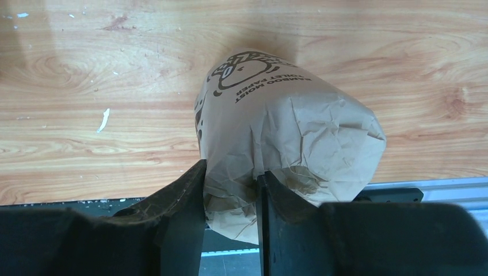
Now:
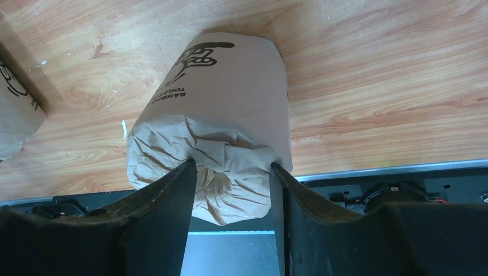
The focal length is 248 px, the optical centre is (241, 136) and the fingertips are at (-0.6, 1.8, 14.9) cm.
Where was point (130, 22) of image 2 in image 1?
[174, 4]
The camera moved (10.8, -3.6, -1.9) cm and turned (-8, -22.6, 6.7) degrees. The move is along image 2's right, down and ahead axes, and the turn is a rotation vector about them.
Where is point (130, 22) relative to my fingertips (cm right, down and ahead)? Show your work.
In image 1: (174, 4)
Lens distortion: small
With the camera's turn undone = (174, 4) rotated by (8, 22.6, -6.7) degrees = (254, -34)
Shift in x = 254 - 130 = 124 px
Pixels from centre = 254 - 241 = 13 px
Depth = (focal length · move right - pixels from centre · move ahead) / shift = (248 · 10.8 - 13 · (-1.9)) / 124 = (2678.4 - (-24.7)) / 124 = 2703.1 / 124 = 21.8 cm
Right of the camera ≈ -9.9 cm
Down from the camera ≈ -10.2 cm
From the fingertips = (right, down, depth) - fingertips = (-9.9, -10.2, 21.8) - (-0.6, 1.8, 14.9) = (-9.3, -12.0, 6.9) cm
Between the fingers? no
